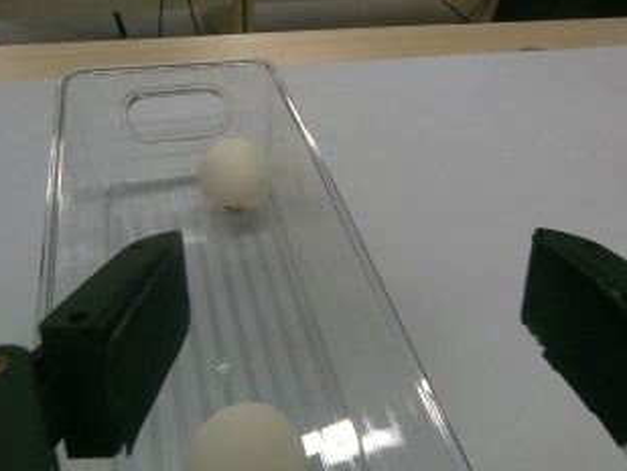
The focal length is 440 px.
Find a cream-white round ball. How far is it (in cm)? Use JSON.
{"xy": [236, 171], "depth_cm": 22.6}
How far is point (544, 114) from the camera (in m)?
0.352
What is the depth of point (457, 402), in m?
0.191
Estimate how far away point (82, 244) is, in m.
0.224
